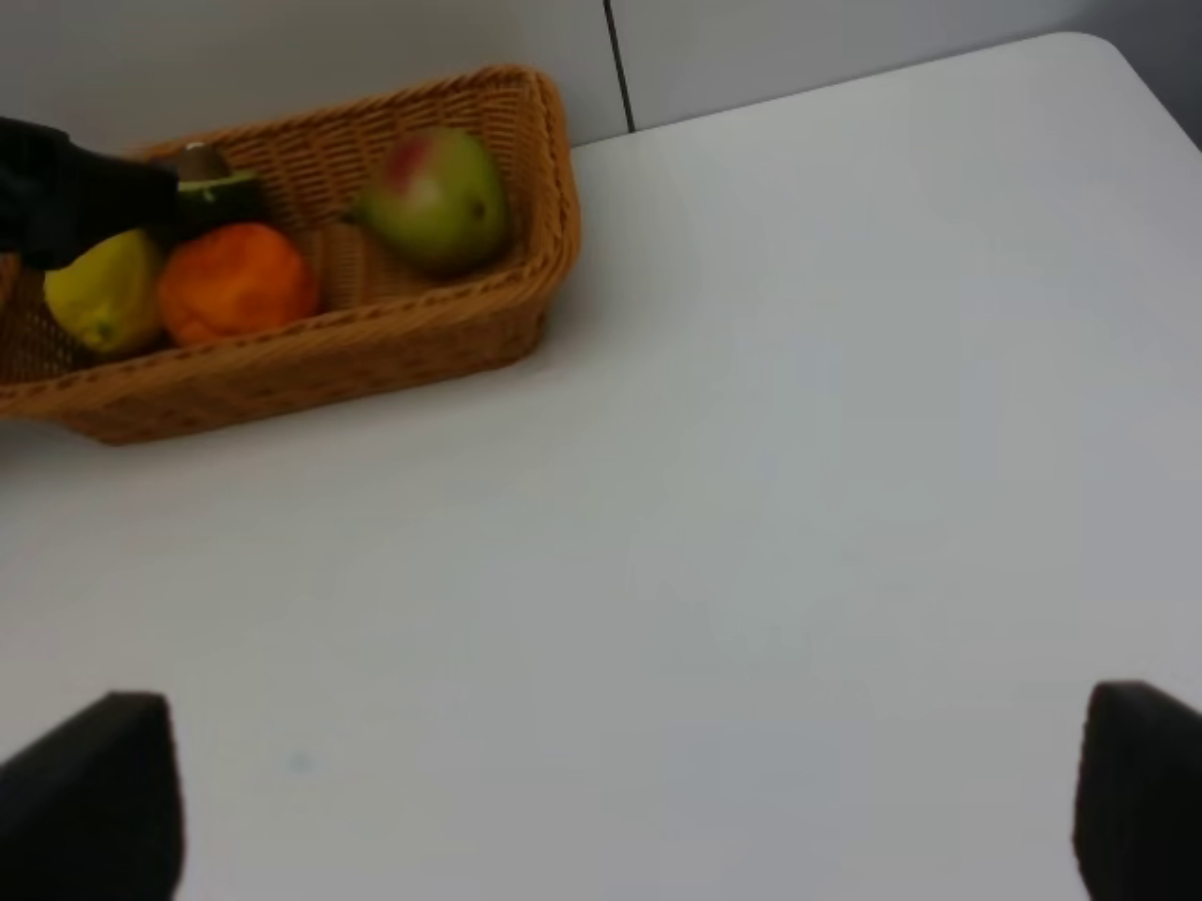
1. Interpolating halfway from the lemon toward the pear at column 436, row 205, is the new point to the left or right of where you started?
right
2. To bring the lemon toward the pear, should the gripper drag it rightward in the image?
yes
